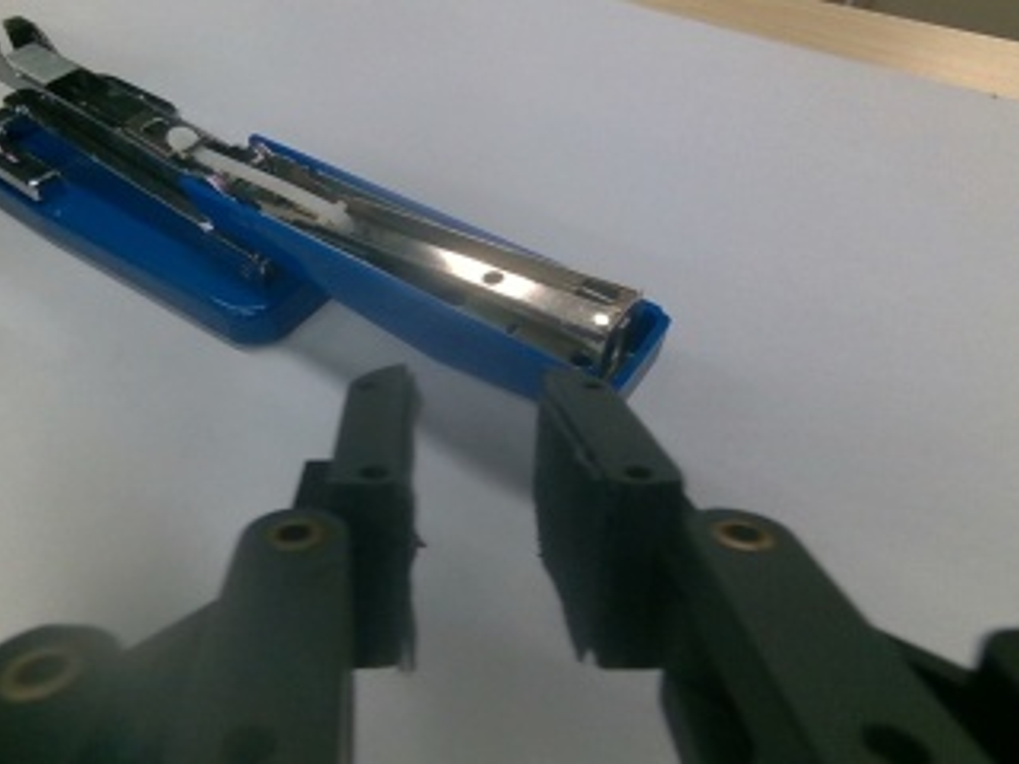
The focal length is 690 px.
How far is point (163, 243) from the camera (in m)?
0.183
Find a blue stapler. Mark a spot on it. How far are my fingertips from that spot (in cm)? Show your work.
Where the fingertips would meet: at (467, 421), depth ≈ 11.2 cm
Blue stapler: at (237, 230), depth ≈ 16.3 cm
Forward = object depth − fingertip depth = 16.3 − 11.2 = 5.1 cm
Right of the fingertips ≈ -5.0 cm
Down from the fingertips ≈ -4.2 cm
Straight-line distance = √(forward² + right² + down²) = √(5.1² + (-5.0)² + (-4.2)²) = 8.3 cm
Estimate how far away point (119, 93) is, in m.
0.194
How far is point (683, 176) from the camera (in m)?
0.212
